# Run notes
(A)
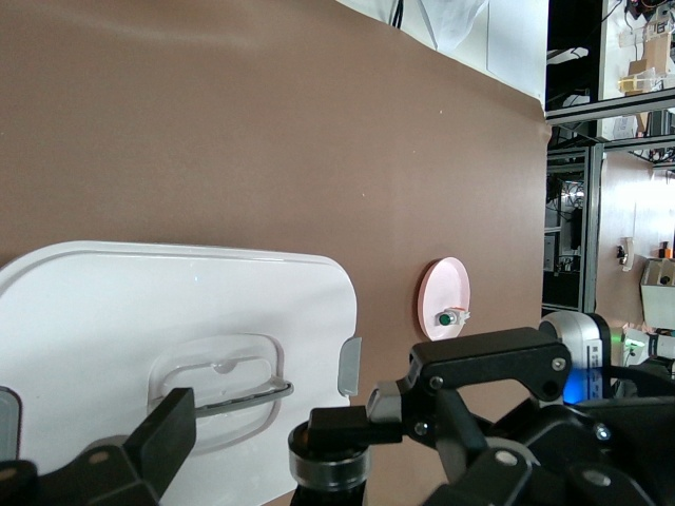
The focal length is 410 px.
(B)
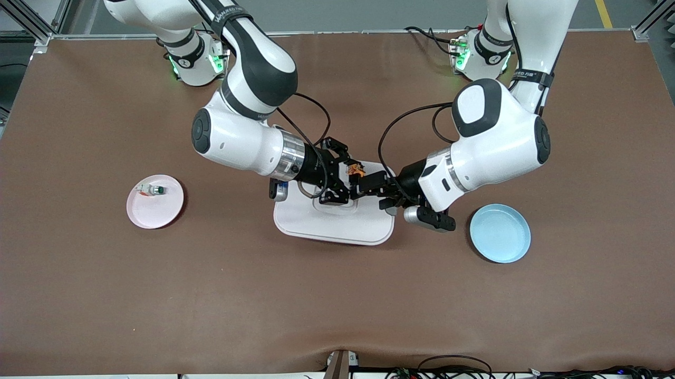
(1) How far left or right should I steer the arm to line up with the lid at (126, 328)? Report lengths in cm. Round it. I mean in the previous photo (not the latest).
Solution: 14cm left
